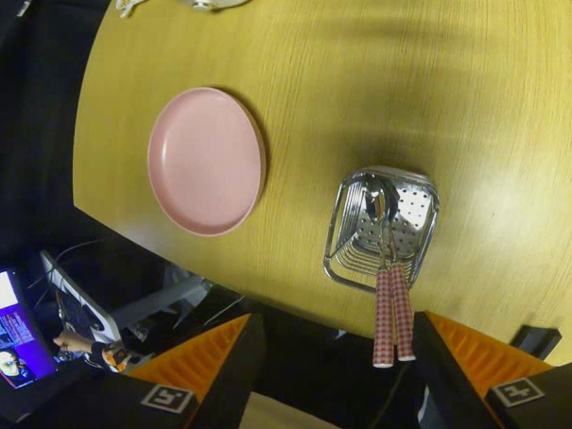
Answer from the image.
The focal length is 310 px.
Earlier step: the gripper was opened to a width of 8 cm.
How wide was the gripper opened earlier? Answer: The gripper was opened to 8 cm.
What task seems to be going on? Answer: Handling cutlery at a metal holder.
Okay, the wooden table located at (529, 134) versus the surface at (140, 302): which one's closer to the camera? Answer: the wooden table located at (529, 134)
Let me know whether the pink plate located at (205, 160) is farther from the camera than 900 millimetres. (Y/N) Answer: N
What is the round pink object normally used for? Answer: It is normally used for serving or holding food.
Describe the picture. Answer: A gripper is over a wooden table with a pink plate and a metal holder containing cutlery with red-and-white checked handles.
